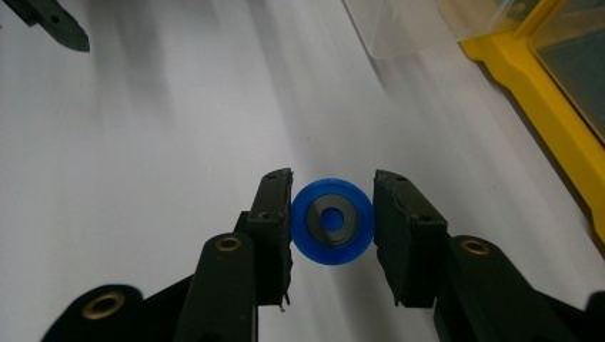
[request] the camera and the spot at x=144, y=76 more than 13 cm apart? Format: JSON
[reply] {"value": true}
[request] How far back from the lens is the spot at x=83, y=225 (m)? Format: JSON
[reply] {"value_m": 0.160}
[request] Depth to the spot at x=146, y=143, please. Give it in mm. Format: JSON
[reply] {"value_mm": 178}
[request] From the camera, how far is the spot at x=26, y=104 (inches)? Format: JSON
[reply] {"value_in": 7.4}
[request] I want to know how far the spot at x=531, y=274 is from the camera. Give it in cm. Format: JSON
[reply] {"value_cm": 14.9}
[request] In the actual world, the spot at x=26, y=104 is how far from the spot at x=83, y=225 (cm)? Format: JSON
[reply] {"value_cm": 9.3}
